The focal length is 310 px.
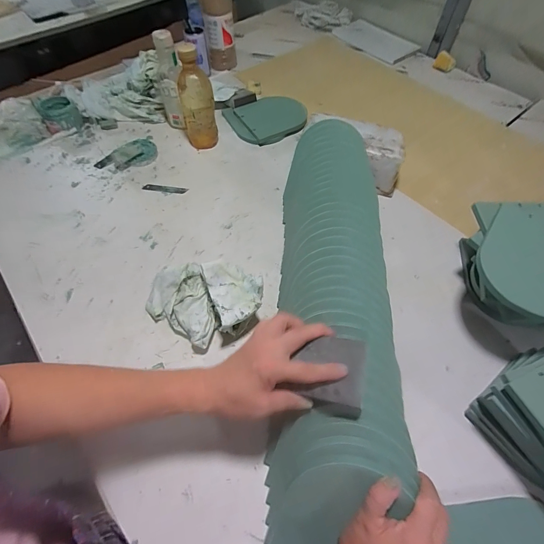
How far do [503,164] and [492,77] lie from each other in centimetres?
47.9

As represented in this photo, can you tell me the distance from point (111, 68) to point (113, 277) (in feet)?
2.701

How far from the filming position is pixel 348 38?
3.664 ft

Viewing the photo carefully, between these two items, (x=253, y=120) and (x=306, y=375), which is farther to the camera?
(x=253, y=120)

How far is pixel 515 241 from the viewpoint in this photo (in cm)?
45.7

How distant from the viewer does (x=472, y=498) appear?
0.408 meters

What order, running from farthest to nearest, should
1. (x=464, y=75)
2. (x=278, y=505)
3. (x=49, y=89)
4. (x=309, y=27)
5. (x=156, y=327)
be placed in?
(x=309, y=27) > (x=464, y=75) > (x=49, y=89) > (x=156, y=327) > (x=278, y=505)

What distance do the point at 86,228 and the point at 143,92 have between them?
0.419m

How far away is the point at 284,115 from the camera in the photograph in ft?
2.663

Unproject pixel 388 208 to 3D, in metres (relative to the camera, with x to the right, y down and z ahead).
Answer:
(0.258, -0.139, 0.683)

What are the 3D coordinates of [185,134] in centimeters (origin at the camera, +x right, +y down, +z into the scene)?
(-22.6, -35.7, 80.6)

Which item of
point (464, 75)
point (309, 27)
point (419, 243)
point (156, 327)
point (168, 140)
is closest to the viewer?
point (156, 327)

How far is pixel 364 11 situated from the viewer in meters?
1.177

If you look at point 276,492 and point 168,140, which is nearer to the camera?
point 276,492

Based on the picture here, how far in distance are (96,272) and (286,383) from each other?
0.442 m

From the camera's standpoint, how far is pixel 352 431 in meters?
0.337

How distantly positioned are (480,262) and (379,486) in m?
0.339

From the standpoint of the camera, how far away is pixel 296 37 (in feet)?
3.813

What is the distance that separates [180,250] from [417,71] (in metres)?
0.976

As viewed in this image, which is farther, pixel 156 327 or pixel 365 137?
pixel 365 137

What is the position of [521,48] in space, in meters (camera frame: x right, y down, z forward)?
(0.760, -0.680, 0.942)

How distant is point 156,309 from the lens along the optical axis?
52.4cm

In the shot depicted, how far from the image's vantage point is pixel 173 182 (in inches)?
28.10
